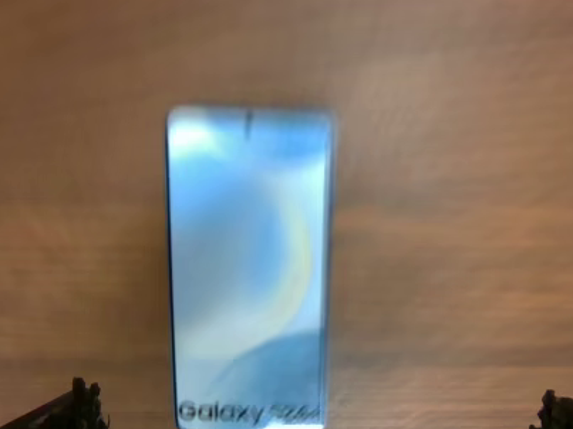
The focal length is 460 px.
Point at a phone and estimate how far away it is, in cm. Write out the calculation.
Pixel: (249, 171)
Edges: (171, 270), (328, 275)
Apparent size = √((328 − 171)² + (275 − 270)²) = 157 px
True size ≈ 7.5 cm
Depth = focal length × true size / apparent size = 460 × 7.5 / 157 = 22.0 cm
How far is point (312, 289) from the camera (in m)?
0.225
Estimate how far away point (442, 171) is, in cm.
22.6
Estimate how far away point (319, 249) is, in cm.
22.2
